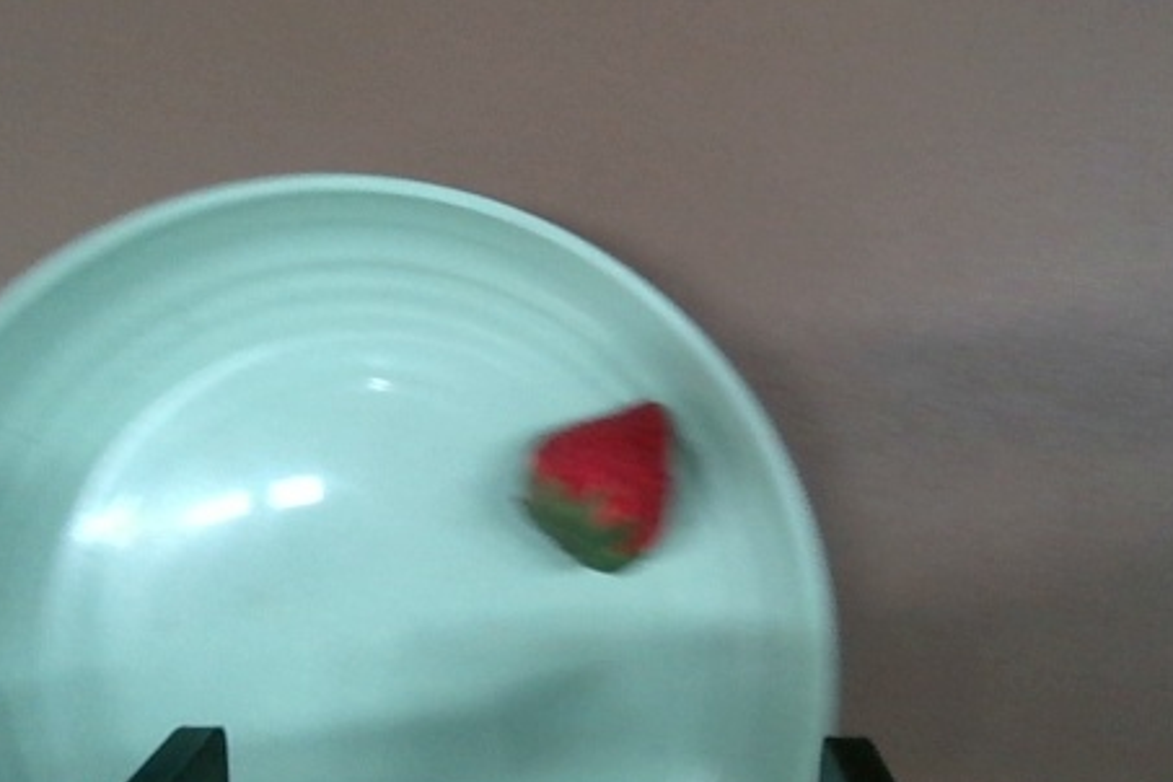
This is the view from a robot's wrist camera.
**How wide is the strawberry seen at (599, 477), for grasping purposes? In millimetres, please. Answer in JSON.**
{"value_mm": 28}

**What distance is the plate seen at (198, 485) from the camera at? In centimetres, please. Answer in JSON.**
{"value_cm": 21.9}

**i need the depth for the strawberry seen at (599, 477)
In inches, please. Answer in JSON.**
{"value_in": 7.8}

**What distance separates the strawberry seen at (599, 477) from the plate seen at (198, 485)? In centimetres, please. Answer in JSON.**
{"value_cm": 9.0}

